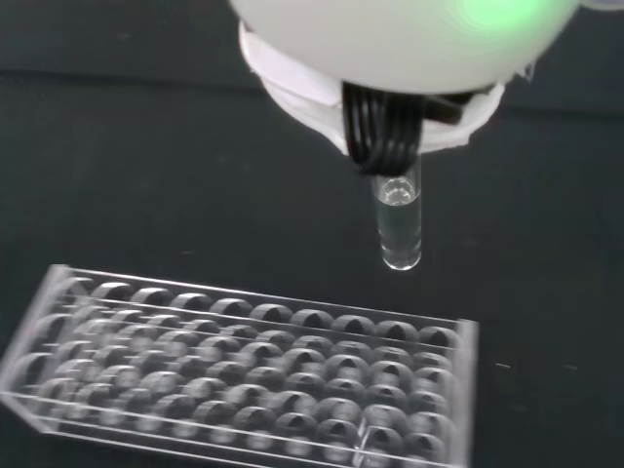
### How far does the rack seen at (243, 370) lie from the point of view of this shot?
(a) 78.2 cm
(b) 39.3 cm
(b) 39.3 cm

### How far does the surface at (273, 321) lie from the point of view of this shot?
(a) 60.8 cm
(b) 89.5 cm
(c) 41.4 cm
(c) 41.4 cm

### How far does the surface at (245, 373) lie from the point of view of this shot?
(a) 60.8 cm
(b) 39.2 cm
(b) 39.2 cm

